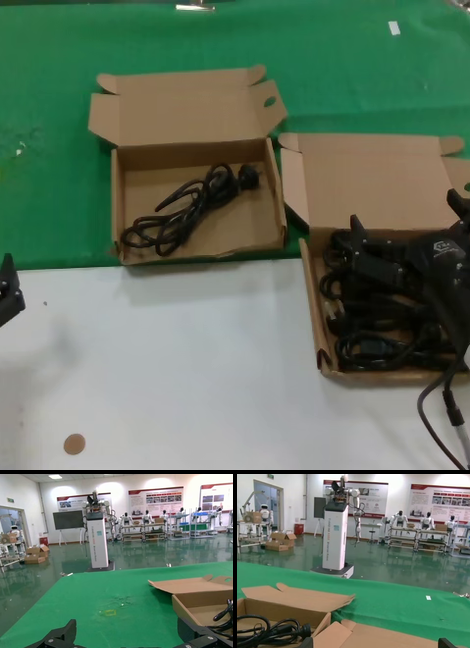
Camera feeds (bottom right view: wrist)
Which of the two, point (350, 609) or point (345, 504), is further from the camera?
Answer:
Point (345, 504)
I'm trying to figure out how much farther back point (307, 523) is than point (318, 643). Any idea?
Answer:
About 22.4 feet
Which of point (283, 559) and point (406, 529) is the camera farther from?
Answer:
Point (406, 529)
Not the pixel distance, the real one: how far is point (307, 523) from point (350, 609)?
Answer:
About 23.1 feet
